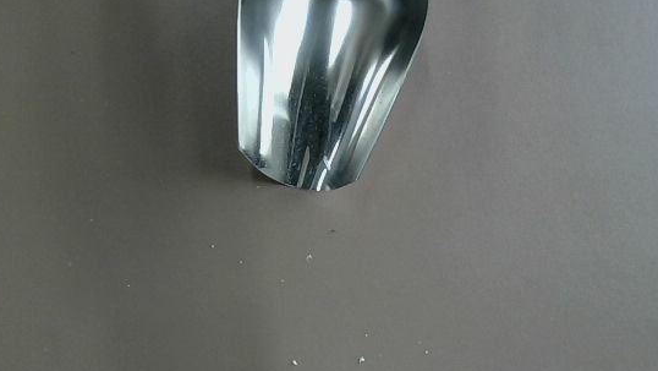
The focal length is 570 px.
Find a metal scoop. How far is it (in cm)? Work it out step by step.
Location: (334, 5)
Endpoints: (239, 63), (410, 63)
Apparent span = 410 - 239 = 171 px
Real span ≈ 9.0 cm
Depth = focal length * real span / apparent span = 570 * 9.0 / 171 = 30.0 cm
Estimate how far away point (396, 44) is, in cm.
29.8
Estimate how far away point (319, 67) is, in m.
0.305
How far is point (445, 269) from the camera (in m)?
0.334
